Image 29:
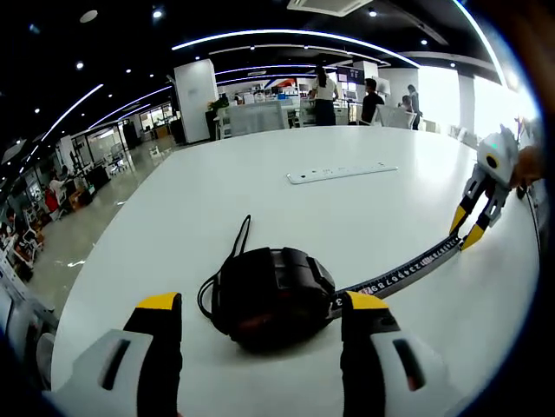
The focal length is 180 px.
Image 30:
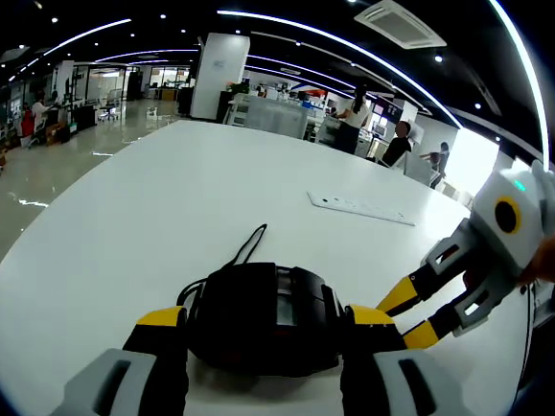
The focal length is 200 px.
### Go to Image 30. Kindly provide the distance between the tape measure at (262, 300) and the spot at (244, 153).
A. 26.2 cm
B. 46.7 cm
B

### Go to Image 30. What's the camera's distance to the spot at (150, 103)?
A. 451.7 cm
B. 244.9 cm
A

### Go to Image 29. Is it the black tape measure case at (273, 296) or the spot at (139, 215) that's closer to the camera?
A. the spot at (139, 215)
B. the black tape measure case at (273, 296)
B

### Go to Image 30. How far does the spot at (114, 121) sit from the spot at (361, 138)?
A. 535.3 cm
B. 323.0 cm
A

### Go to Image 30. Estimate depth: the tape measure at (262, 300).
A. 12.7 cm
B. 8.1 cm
B

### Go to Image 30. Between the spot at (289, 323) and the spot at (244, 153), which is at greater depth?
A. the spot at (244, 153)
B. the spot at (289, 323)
A

